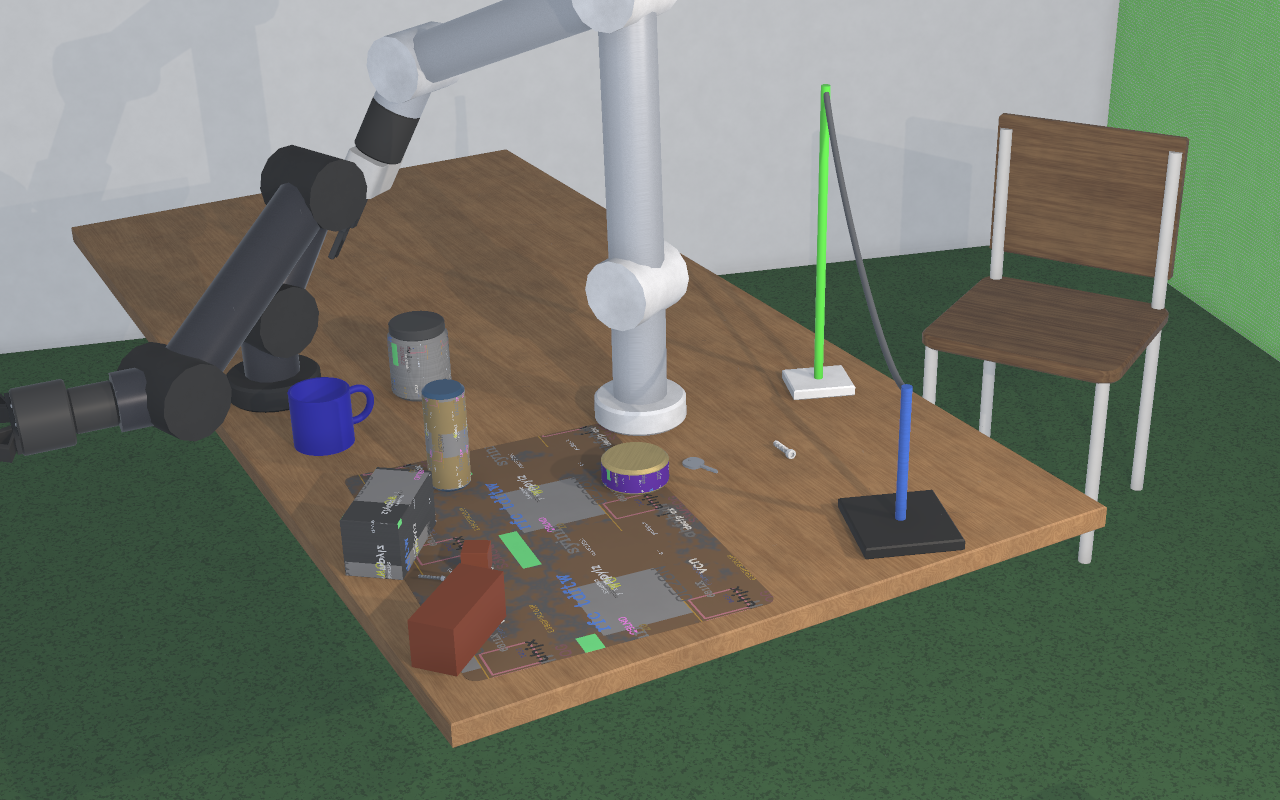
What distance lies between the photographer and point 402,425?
230.3cm

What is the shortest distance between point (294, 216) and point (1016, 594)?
1.946 metres

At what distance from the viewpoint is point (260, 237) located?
7.372 ft

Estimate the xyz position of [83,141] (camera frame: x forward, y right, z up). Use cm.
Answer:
(468.8, -152.7, 71.0)

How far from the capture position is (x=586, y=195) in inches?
200.77

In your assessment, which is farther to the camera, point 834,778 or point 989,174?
point 989,174

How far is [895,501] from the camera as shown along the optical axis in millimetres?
2053

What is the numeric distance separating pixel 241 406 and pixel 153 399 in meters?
0.272

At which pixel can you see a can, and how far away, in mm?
(446,434), 2092 mm

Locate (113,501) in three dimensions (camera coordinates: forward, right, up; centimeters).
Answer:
(406.9, -125.4, -24.2)

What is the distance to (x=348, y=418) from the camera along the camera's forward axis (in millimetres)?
2234

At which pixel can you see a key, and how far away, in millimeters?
(697, 464), 2175 millimeters

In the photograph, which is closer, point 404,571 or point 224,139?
point 404,571

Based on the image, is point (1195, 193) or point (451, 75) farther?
point (1195, 193)

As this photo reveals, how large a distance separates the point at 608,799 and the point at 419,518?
3.952 feet

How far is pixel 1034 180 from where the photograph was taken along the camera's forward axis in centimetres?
385.9

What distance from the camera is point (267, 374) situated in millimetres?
2350

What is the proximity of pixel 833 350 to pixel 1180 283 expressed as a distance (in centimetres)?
293.3

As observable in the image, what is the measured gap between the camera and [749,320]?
2604 millimetres
